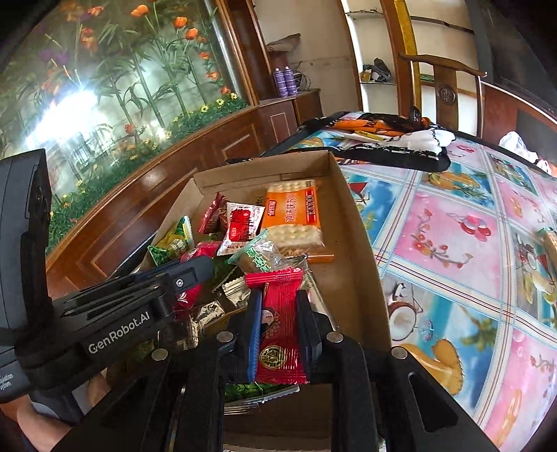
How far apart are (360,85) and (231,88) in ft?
2.61

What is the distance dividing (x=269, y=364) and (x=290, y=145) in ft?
1.37

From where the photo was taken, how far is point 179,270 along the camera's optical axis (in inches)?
4.89

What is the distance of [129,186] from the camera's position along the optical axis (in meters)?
0.72

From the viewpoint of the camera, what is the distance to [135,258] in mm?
261

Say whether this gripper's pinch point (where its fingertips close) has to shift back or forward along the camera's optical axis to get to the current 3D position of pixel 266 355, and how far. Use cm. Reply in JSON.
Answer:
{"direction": "back", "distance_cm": 4.1}

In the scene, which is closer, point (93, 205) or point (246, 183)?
point (246, 183)

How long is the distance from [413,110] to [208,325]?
477 millimetres

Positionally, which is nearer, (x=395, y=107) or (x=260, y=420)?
(x=260, y=420)

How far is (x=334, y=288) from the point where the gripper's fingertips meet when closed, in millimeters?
57

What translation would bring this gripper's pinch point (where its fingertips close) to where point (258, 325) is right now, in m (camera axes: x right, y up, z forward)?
(-0.009, -0.002, -0.038)

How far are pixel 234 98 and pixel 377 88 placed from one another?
0.93 m

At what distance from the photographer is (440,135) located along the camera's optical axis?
266mm

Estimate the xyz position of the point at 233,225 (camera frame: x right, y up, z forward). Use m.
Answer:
(-0.035, 0.012, 0.178)

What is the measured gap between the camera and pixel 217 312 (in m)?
0.14

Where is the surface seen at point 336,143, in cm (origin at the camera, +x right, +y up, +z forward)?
(12.3, 19.3, 38.2)

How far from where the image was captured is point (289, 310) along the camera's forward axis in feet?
0.35

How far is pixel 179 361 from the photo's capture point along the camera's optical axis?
68 millimetres

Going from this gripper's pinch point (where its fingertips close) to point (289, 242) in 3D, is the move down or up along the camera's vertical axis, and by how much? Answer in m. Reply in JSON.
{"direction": "up", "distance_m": 0.034}

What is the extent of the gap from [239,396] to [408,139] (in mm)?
392

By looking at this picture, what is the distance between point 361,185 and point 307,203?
10.7 centimetres

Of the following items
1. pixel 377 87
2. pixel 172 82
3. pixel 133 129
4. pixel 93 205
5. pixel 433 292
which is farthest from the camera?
pixel 377 87

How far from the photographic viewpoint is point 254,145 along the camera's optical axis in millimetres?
1239

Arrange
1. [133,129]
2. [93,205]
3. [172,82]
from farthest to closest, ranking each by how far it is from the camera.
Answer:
[172,82] → [133,129] → [93,205]

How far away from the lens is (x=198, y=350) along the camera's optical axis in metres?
0.07

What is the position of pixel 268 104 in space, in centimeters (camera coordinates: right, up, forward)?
(-3.8, 85.4, 114.8)

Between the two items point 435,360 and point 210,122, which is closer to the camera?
point 435,360
